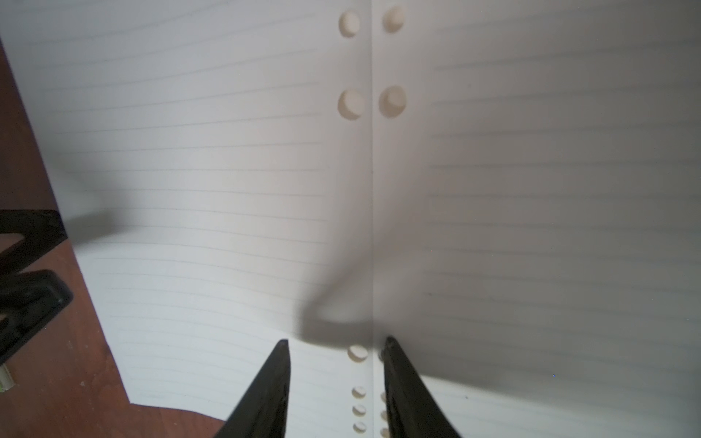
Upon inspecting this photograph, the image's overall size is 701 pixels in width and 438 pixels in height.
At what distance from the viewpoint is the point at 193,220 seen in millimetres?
100

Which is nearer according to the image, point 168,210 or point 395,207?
point 395,207

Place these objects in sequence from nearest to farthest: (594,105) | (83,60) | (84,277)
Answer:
(594,105)
(83,60)
(84,277)

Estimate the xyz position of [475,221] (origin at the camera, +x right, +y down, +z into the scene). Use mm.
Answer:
(41, 1, 75)

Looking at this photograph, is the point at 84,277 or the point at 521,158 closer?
the point at 521,158

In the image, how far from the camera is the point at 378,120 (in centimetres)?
7.4

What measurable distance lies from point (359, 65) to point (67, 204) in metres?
0.145

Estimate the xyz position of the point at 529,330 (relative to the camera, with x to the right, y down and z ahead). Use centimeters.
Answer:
(6.0, 3.4, 7.9)

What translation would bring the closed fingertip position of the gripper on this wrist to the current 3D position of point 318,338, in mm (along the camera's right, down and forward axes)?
(-11, -3, 8)

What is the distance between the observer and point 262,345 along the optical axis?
0.371 feet

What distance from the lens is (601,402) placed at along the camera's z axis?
8.0cm

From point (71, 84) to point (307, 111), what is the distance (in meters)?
0.098

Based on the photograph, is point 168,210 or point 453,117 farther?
point 168,210

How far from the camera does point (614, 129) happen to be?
0.201 feet

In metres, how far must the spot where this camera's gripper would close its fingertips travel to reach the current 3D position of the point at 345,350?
0.006

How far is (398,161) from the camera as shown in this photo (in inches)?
2.99

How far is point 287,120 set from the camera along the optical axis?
0.080 m

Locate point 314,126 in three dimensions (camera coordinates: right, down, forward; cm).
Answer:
(-0.9, -2.7, 7.9)

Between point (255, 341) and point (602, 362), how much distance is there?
5.01 inches

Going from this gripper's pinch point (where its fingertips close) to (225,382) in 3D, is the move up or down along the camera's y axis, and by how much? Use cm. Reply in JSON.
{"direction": "down", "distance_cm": 2.9}

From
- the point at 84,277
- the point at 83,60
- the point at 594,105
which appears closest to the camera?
the point at 594,105

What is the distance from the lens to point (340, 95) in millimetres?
74

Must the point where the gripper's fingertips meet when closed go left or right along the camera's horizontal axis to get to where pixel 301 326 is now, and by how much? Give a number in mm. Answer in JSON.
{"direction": "left", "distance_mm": 18}

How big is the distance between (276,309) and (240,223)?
1.46 inches

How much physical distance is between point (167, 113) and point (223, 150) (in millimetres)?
24

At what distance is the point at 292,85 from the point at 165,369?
0.155 m

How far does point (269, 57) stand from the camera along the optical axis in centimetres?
7.5
